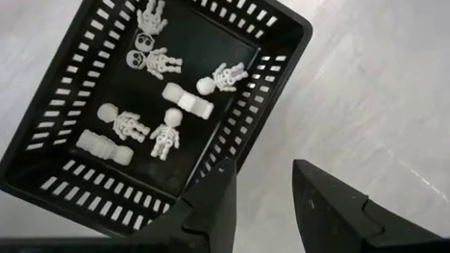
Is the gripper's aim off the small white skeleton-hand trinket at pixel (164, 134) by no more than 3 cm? No.
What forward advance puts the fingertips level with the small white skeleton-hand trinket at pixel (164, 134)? 10 cm.
